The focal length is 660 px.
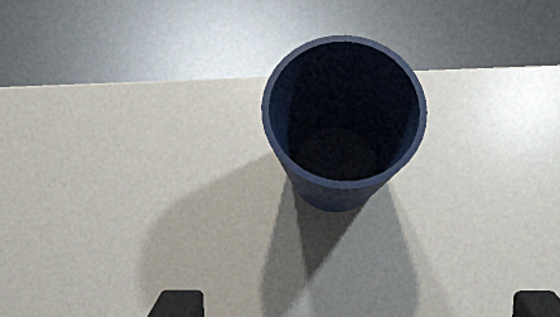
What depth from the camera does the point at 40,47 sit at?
1.280 m

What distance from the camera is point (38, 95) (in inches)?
14.16

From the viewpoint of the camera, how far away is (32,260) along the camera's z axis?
1.087 ft

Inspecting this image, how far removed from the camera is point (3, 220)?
1.110 ft

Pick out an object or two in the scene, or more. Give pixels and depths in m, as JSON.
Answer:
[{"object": "cup", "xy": [343, 119], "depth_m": 0.336}]

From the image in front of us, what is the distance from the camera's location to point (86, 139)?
0.351 meters

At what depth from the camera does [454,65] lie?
4.080 ft
